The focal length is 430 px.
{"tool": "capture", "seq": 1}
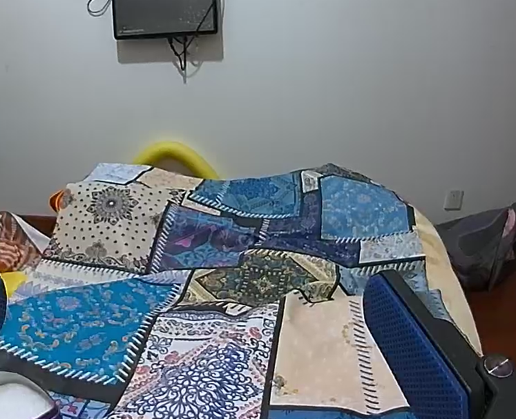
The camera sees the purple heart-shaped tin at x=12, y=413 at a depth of 0.34 meters.
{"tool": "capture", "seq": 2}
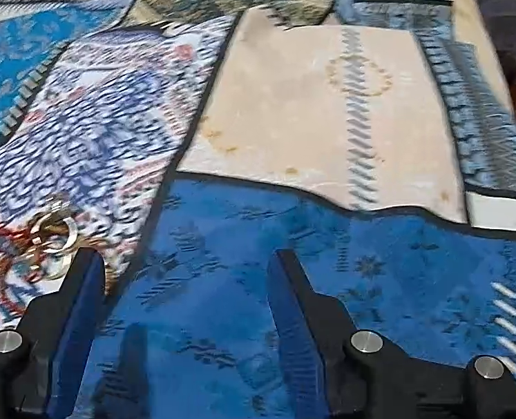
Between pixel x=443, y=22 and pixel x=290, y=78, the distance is 0.32 meters.
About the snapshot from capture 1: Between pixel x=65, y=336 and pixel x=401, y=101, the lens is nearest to pixel x=65, y=336.
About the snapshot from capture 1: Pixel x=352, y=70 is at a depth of 1.58 meters.
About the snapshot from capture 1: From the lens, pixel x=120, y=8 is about 1.39 meters away.
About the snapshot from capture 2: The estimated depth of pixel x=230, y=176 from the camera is 0.22 meters.
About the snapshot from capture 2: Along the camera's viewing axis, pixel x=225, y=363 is 0.15 meters out.
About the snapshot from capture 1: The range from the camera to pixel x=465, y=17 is 1.50 meters.
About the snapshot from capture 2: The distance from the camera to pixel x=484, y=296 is 0.19 meters.
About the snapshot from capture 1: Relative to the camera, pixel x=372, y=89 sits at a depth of 1.61 meters.
